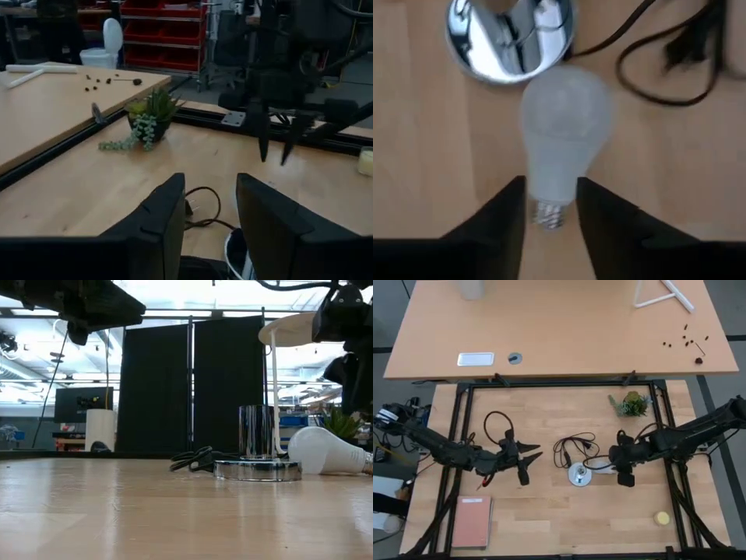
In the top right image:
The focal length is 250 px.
Operator: is it lined up with the white lightbulb located at <565, 133> within 1 inch or not
Yes or no?
Robot: Yes
Operator: Would the white lightbulb located at <565, 133> remain out ahead of the end effector after it moves 6 inches forward? Yes or no?
Robot: No
